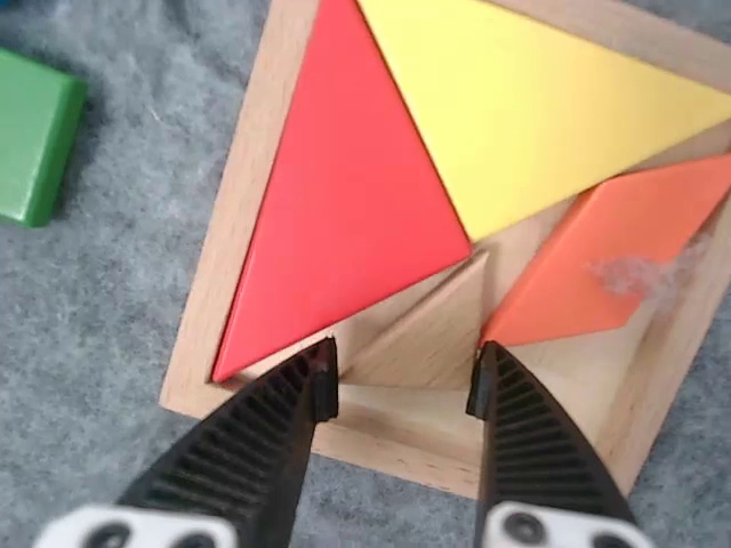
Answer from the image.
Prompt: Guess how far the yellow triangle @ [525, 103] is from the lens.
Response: 115mm

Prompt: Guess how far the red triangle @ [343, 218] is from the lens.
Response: 119mm

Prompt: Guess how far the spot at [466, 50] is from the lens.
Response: 113mm

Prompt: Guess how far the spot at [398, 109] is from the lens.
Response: 114mm

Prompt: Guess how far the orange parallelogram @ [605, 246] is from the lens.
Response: 124mm

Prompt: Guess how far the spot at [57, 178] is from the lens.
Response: 121mm

